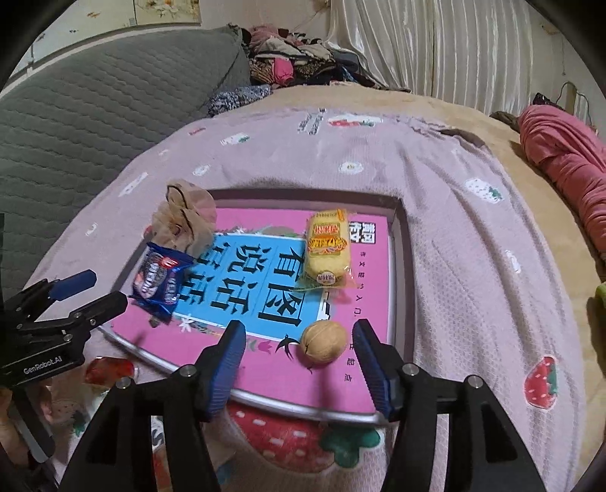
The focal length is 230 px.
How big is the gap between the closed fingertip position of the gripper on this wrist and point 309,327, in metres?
0.04

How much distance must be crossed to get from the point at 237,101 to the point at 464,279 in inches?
44.87

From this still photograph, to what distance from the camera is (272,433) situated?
0.448ft

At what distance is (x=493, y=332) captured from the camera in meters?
0.15

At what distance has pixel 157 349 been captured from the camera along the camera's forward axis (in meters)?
0.18

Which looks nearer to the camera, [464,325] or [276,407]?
[276,407]

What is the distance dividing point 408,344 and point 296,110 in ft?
2.28

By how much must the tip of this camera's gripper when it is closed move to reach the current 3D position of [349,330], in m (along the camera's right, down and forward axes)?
(0.039, 0.017, 0.053)

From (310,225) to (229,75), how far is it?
1345 millimetres

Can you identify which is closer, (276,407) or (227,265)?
(276,407)

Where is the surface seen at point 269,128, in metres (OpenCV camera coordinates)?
(-0.077, -0.334, 0.497)

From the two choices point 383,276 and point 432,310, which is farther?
point 383,276

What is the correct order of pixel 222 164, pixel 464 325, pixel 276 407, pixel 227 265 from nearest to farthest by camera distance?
1. pixel 276 407
2. pixel 464 325
3. pixel 227 265
4. pixel 222 164

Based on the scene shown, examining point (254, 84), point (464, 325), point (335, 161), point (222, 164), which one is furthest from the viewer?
point (254, 84)

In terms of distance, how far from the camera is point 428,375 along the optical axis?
0.228 ft

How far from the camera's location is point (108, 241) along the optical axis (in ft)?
0.98

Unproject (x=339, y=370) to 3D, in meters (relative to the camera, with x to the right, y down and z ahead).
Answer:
(0.029, 0.080, 0.162)

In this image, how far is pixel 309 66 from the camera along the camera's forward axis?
1191 mm

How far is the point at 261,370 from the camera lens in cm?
16.9

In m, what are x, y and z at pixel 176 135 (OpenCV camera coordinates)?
(-0.417, -0.434, 0.608)

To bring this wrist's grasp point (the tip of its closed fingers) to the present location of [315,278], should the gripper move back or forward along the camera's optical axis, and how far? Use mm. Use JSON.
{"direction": "forward", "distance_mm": 70}

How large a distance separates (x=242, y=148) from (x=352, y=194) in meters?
0.30

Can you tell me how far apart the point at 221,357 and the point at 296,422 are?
0.10 m

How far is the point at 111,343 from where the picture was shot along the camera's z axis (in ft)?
0.63

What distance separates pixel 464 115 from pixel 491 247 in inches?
37.04

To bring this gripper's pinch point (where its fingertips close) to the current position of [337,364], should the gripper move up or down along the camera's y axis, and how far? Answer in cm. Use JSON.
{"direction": "down", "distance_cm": 3.9}

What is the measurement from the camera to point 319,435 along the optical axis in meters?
0.13
